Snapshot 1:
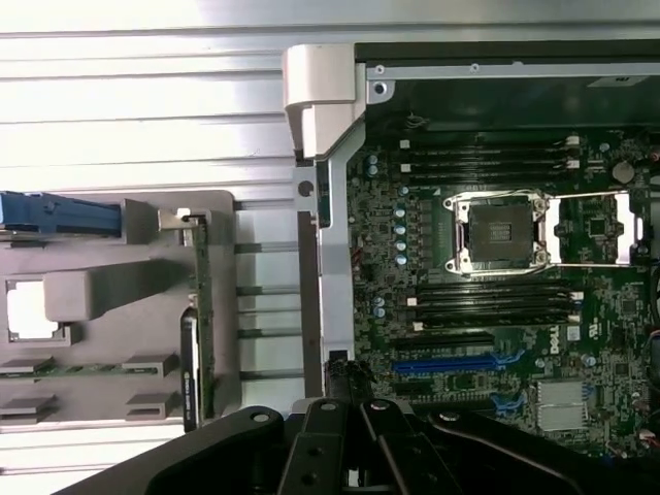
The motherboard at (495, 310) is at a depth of 36 cm.
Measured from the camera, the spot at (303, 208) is 22 cm away.
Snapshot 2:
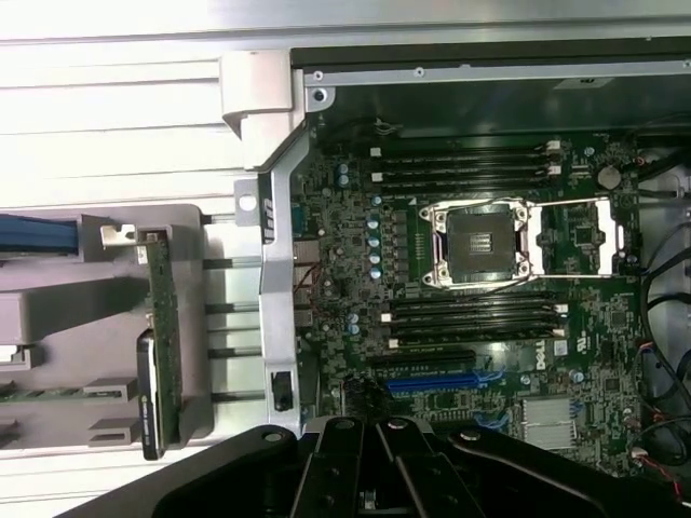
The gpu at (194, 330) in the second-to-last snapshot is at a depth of 30 cm.
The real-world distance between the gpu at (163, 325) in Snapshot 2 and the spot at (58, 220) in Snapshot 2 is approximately 11 cm.
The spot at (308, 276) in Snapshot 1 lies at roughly 36 cm from the camera.
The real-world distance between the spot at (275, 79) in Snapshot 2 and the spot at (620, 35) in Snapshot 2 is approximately 34 cm.
